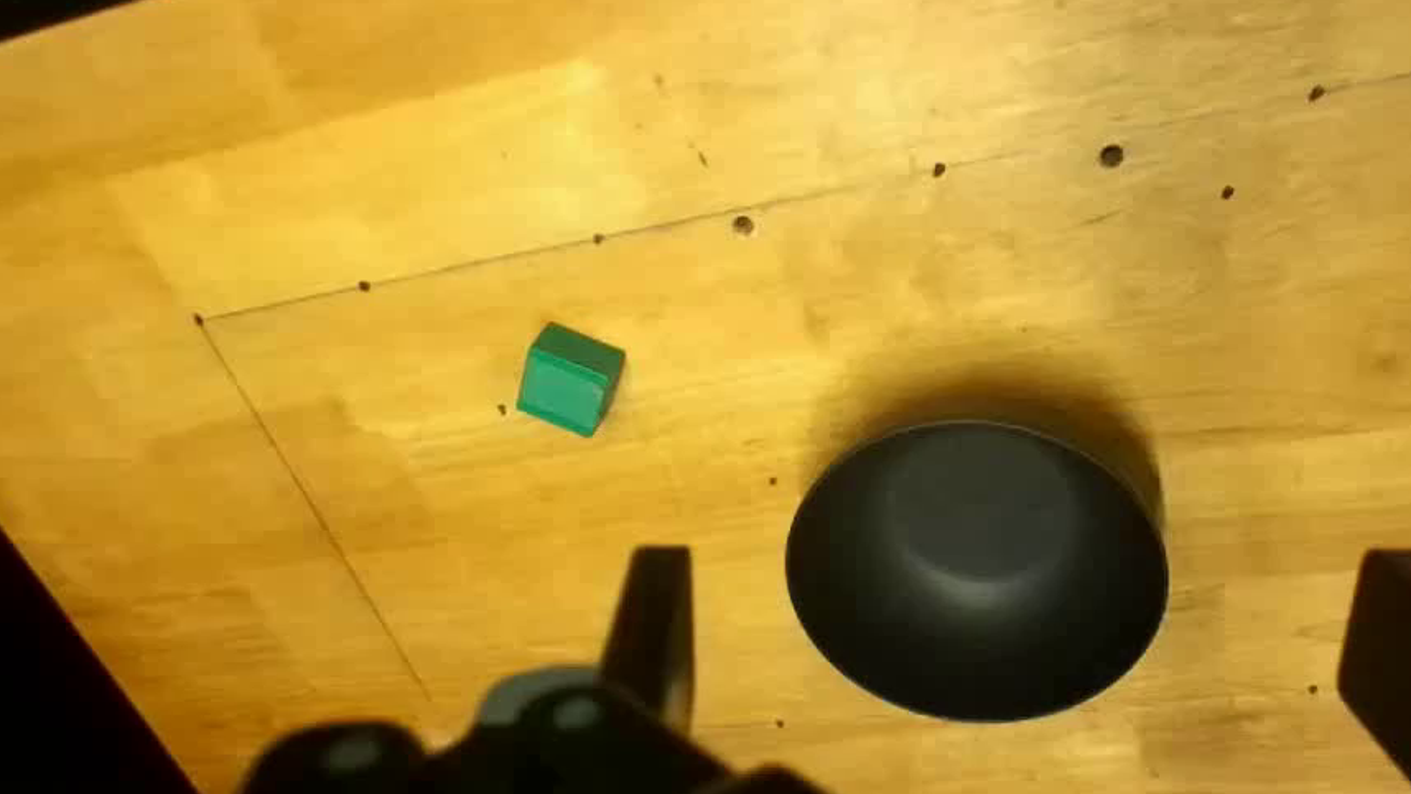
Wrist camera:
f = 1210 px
Give the depth of the green block @ [573, 363] relative to the camera.
Options: 820 millimetres | 1149 millimetres | 1610 millimetres | 585 millimetres
=> 585 millimetres
Confirm or deny: the green block @ [573, 363] is wider than 20 millimetres.
Options: Yes | No
=> Yes
